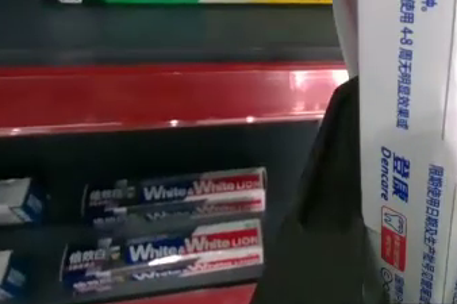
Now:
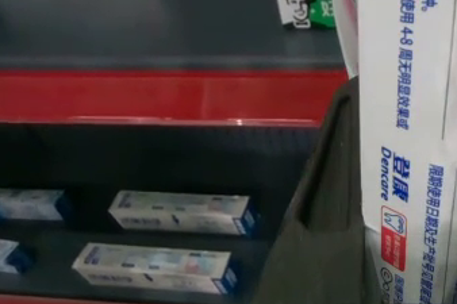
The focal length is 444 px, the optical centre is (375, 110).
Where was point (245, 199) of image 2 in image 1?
[25, 181]
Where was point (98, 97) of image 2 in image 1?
out of view
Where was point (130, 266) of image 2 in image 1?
out of view
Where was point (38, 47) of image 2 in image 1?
out of view
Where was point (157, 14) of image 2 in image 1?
out of view
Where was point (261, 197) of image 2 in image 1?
[48, 176]
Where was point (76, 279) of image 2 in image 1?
out of view
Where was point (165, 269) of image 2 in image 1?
out of view
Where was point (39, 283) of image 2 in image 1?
out of view
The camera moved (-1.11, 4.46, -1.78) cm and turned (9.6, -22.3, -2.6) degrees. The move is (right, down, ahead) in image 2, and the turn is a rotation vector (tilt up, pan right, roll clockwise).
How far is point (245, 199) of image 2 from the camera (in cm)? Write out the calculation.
Match in image 1: (25, 181)
Lens distortion: too large to triangulate
Depth by eye ≈ 69.7 cm
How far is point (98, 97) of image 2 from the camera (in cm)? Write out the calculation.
Match in image 1: out of view, so can't triangulate
Depth by eye ≈ 34.5 cm
